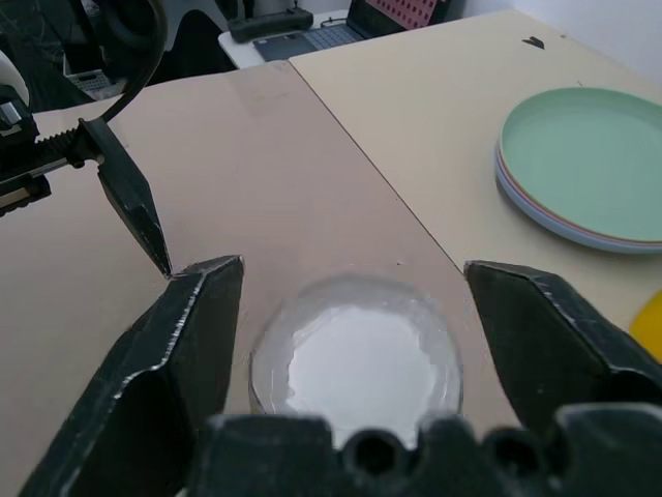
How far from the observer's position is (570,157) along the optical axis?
411 mm

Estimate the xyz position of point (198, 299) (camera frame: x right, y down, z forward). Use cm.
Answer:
(-2.2, 0.9, 7.1)

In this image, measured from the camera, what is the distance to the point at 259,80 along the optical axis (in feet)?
1.800

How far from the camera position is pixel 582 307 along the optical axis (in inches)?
2.65

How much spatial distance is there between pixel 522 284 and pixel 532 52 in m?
0.654

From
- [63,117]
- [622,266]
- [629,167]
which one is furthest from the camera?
[63,117]

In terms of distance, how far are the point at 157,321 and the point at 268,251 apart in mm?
287

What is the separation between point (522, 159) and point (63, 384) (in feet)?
1.436

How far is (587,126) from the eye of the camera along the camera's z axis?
1.418 feet

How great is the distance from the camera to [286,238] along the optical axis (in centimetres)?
36.3

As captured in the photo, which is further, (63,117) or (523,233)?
(63,117)

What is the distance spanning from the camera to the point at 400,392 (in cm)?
26.8

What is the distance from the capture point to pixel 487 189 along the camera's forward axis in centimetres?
40.3

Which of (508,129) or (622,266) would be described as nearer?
(622,266)

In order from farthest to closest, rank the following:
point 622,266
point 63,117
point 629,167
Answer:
point 63,117, point 629,167, point 622,266

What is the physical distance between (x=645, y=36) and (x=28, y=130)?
2.228ft

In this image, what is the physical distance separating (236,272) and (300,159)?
0.357 m

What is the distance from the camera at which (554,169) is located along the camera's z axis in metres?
0.401

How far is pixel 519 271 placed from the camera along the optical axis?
80 millimetres

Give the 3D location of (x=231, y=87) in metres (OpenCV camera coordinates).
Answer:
(-0.124, -0.209, 0.535)

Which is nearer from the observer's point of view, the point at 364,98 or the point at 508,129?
the point at 508,129

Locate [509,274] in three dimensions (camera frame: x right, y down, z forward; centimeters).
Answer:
(3.7, 0.6, 8.3)

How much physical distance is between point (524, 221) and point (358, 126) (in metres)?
0.213
